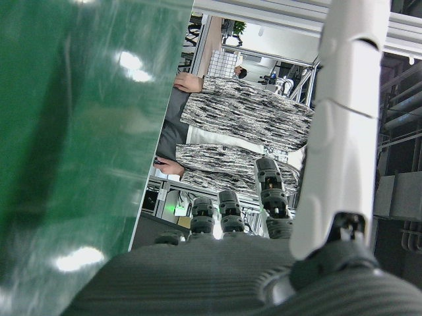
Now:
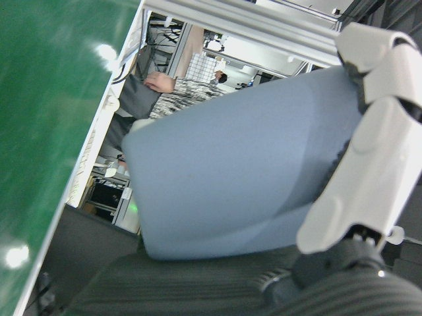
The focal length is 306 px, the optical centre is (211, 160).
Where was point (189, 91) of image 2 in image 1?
[218, 89]
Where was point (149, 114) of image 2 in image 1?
[180, 115]
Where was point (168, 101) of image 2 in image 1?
[198, 100]
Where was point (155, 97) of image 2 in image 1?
[185, 97]
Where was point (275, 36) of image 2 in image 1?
[316, 21]
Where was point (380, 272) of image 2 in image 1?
on the gripper
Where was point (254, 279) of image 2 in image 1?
on the gripper
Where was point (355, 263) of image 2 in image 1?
on the gripper
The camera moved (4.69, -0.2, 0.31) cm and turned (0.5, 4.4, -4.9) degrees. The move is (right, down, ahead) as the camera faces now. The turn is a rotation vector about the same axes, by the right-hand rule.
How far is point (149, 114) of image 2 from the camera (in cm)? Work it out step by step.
Match in image 1: (180, 115)
Lens distortion: small
Without the rotation = (180, 115) rotated by (-0.5, -4.4, 4.9) degrees = (160, 114)
Shift in x = 160 − 149 = 11 px
Pixels from centre = 160 − 211 = -51 px
Depth = (focal length × move right − pixels from centre × move ahead) / shift = (306 × 4.69 − (-51) × 0.31) / 11 = (1435.14 − (-15.81)) / 11 = 1450.95 / 11 = 131.9 cm
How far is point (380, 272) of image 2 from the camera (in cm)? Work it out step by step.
Match in image 1: it moves with the camera, so can't triangulate
Depth ≈ 6.9 cm
